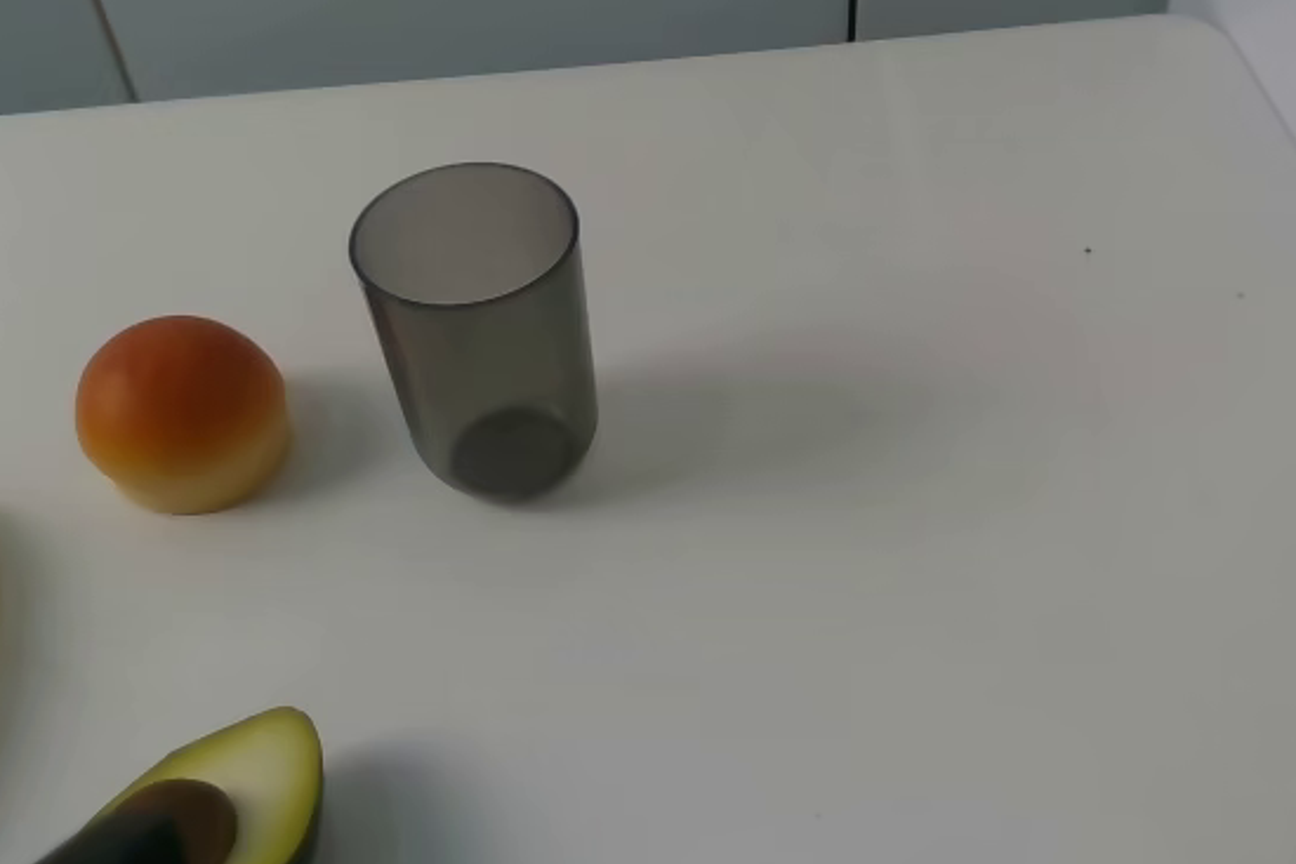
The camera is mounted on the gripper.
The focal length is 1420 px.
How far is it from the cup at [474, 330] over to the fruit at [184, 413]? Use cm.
11.3cm
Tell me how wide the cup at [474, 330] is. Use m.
0.064m
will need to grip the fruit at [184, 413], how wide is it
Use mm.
67mm
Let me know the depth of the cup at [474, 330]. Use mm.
406mm
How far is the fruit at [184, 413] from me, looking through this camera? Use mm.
455mm
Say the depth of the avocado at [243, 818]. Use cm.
37.1cm
